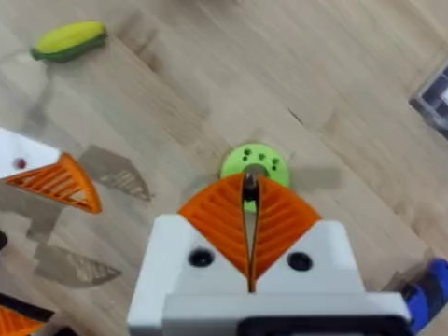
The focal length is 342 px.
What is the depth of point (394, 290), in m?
0.47
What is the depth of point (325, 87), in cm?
46.4
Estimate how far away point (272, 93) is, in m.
0.46
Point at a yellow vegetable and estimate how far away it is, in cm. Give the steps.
Pixel: (70, 41)
Endpoints: (31, 54), (105, 29)
Apparent size = sqrt((105 - 31)**2 + (54 - 29)**2) = 78 px
Real size ~ 9.9 cm
Depth = focal length * real size / apparent size = 342 * 9.9 / 78 = 43.4 cm
